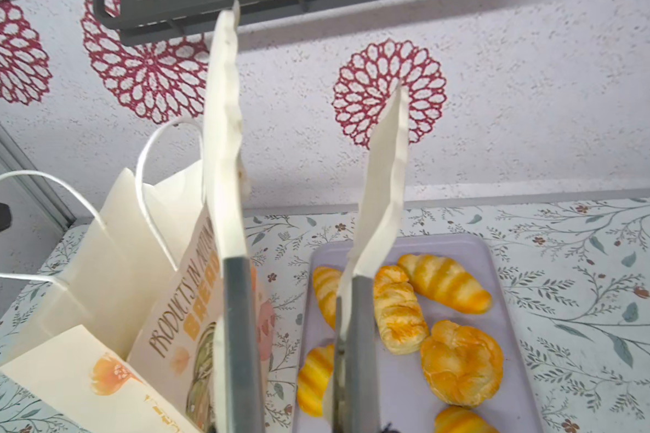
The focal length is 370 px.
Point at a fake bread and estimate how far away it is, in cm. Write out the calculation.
Position in the image: (461, 361)
Edges: (450, 404), (471, 326)
Size in the image = √((471 − 450)² + (404 − 326)²) = 81 px
Physical size ≈ 8.6 cm
Distance = focal length × physical size ÷ size in the image = 370 × 8.6 ÷ 81 = 39.3 cm
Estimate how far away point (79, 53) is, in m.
0.590
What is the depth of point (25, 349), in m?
0.255
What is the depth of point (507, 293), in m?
0.498
